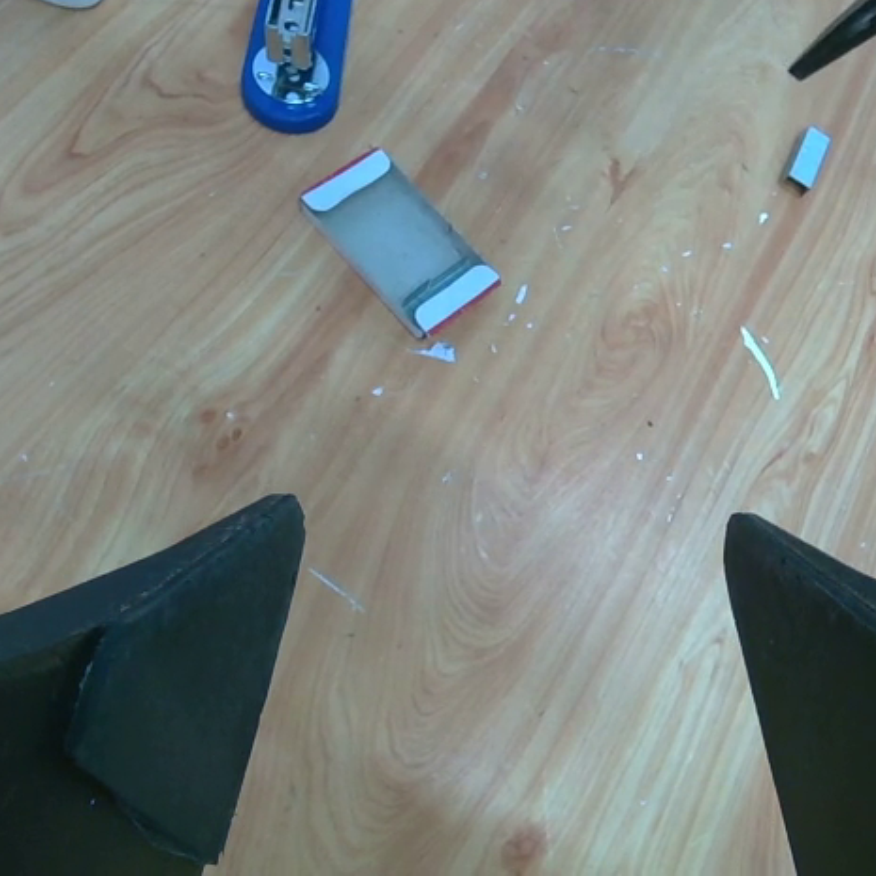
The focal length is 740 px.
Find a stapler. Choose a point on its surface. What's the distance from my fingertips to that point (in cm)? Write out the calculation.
Where the fingertips would meet: at (508, 522), depth: about 14.9 cm
Stapler: at (302, 17), depth: about 26.7 cm
Ahead = object depth - fingertip depth = 26.7 - 14.9 = 11.8 cm
Right of the fingertips: about -7.6 cm
Down from the fingertips: about -17.0 cm
Total distance = sqrt(ahead^2 + right^2 + down^2) = sqrt(11.8^2 + (-7.6)^2 + (-17.0)^2) = 22.0 cm
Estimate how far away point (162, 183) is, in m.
0.268
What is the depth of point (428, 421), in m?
0.270
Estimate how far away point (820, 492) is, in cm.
30.3
